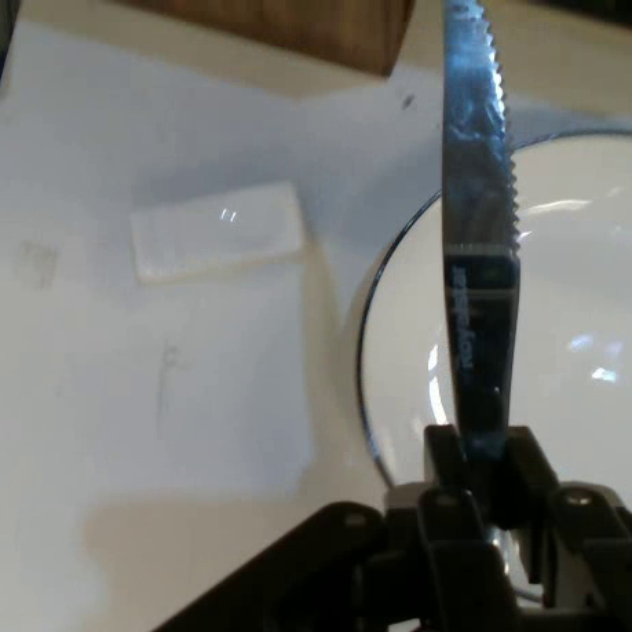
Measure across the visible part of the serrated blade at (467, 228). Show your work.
Actual size ~ 1.4 cm
Edges: (442, 230), (515, 227)
Size in the image = sqrt((515 - 442)**2 + (230 - 227)**2) = 73 px
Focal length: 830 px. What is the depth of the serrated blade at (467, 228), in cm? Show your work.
Depth = focal length * actual size / size in the image = 830 * 1.4 / 73 = 15.9 cm
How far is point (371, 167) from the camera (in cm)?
36.7
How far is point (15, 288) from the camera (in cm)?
37.7
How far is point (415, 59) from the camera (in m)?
0.37
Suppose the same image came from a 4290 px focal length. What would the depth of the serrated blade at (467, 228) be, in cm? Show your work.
Depth = focal length * actual size / size in the image = 4290 * 1.4 / 73 = 82.3 cm
